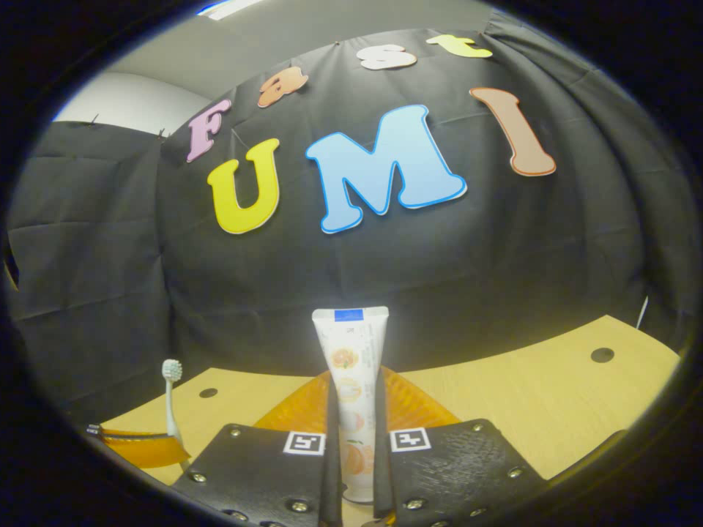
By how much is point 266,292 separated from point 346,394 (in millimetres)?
582

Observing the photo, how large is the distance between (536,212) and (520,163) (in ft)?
0.435

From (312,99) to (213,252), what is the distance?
2.325ft

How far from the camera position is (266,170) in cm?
67.6

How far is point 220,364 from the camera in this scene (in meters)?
0.703

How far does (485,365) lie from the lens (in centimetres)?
34.5

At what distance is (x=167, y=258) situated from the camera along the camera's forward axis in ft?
2.706

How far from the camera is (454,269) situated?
459 mm

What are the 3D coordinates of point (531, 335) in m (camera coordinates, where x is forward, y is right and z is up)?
(0.396, 0.413, -0.184)

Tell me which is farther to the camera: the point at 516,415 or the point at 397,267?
the point at 397,267

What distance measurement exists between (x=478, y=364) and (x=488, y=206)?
364 mm

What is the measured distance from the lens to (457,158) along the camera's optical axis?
442mm

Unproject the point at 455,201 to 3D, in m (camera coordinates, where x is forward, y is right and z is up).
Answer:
(0.453, 0.223, 0.152)

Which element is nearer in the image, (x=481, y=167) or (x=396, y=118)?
(x=481, y=167)

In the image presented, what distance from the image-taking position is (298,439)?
0.060 meters

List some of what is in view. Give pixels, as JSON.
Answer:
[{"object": "brush", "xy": [170, 402]}]

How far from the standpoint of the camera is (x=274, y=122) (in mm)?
680

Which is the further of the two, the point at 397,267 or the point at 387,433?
the point at 397,267
